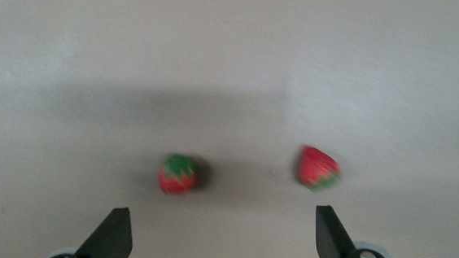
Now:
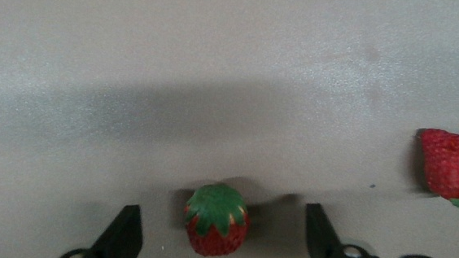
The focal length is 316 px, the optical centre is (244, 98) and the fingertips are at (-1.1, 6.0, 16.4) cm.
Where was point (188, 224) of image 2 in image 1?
[161, 173]
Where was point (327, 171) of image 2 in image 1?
[247, 158]
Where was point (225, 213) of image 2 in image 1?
[182, 170]
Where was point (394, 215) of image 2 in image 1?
[279, 191]
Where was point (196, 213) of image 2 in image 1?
[166, 168]
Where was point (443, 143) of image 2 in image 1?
[310, 154]
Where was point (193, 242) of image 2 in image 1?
[161, 186]
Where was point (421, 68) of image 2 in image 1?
[311, 110]
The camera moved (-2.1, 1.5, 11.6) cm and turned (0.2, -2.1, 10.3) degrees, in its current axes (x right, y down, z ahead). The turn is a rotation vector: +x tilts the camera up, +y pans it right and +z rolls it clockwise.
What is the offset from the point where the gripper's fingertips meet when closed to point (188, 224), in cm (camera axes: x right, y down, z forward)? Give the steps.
In image 1: (161, 173)
Lens distortion: small
With the camera's turn undone = (161, 173) rotated by (-0.2, 2.1, -10.3) degrees = (188, 186)
Disparity in y = 186 − 224 = -38 px
Pixels from centre = 186 − 98 = 88 px
Depth = (focal length × move down − pixels from centre × move ahead) / disparity = (316 × 1.5 − 88 × 11.6) / (-38) = (474 − 1020.8) / (-38) = -546.8 / (-38) = 14.4 cm
Right of the camera = (x − centre x) × depth / focal length = (188 − 244) × 14.4 / 316 = -2.6 cm
Down from the camera = (y − centre y) × depth / focal length = (224 − 98) × 14.4 / 316 = 5.7 cm
Offset = (right, down, depth) − fingertips = (-2.6, 5.7, 14.4) − (-1.1, 6.0, 16.4) = (-1.5, -0.3, -2.0) cm
Between the fingers? yes
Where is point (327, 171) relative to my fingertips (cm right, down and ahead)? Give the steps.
In image 1: (247, 158)
Lens distortion: small
With the camera's turn undone = (247, 158) rotated by (-0.2, 2.1, -10.3) degrees = (269, 157)
Disparity in x = 269 − 327 = -58 px
Pixels from centre = 269 − 244 = 25 px
Depth = (focal length × move right − pixels from centre × move ahead) / disparity = (316 × (-2.1) − 25 × 11.6) / (-58) = (-663.6 − 290) / (-58) = -953.6 / (-58) = 16.4 cm
Right of the camera = (x − centre x) × depth / focal length = (327 − 244) × 16.4 / 316 = 4.3 cm
Down from the camera = (y − centre y) × depth / focal length = (171 − 98) × 16.4 / 316 = 3.8 cm
Offset = (right, down, depth) − fingertips = (4.3, 3.8, 16.4) − (-1.1, 6.0, 16.4) = (5.4, -2.2, 0.0) cm
Between the fingers? no
